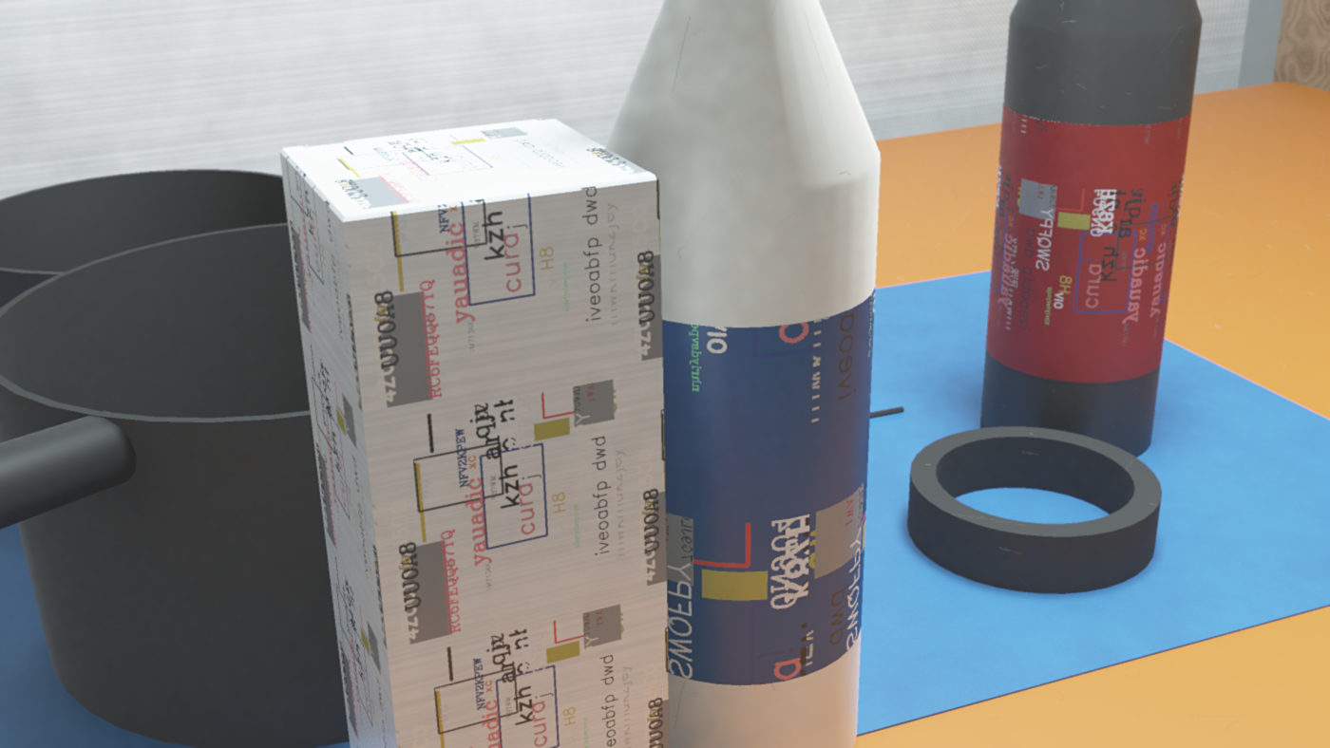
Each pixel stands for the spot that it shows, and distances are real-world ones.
The straight-line distance between the spot at [808, 124] and the spot at [882, 128] is 0.935 meters.
Depth comparison of the spot at [442, 121] and the spot at [480, 686]: the farther is the spot at [442, 121].
In this image, the depth of the spot at [888, 409] is roughly 0.692 meters.
Seen from the camera, the spot at [829, 458] lies at a depth of 0.404 meters.
As far as I can tell, the spot at [1276, 585] is 0.546 meters from the camera.
The straight-line distance between the spot at [1276, 585] and the spot at [480, 686] is 0.328 meters.
Seen from the camera, the spot at [882, 128] lies further off than the spot at [808, 124] by about 0.910 meters.
The distance separating the spot at [829, 458] and the spot at [442, 121] is roughly 0.756 meters.
